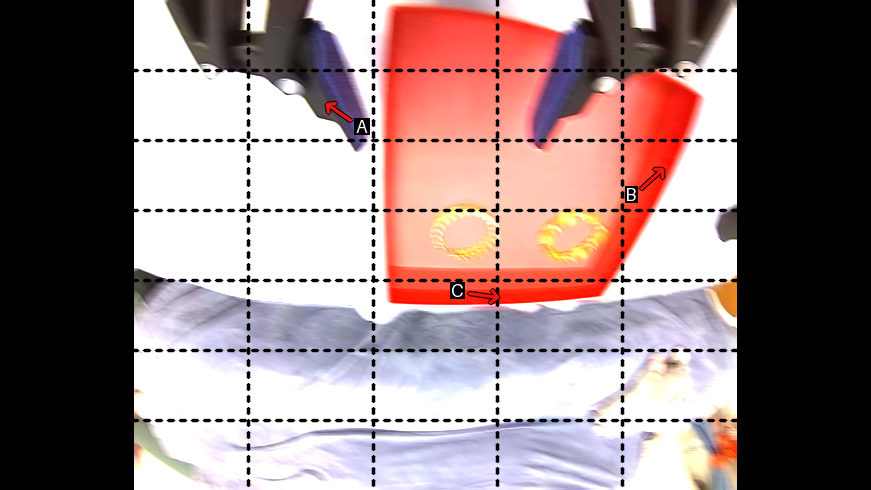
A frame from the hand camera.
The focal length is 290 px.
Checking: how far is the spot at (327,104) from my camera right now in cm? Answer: 8.2 cm, roughly.
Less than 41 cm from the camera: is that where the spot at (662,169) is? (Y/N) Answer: Y
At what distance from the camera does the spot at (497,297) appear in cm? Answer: It's about 28.4 cm away.
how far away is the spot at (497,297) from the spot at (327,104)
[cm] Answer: Approximately 24.3 cm.
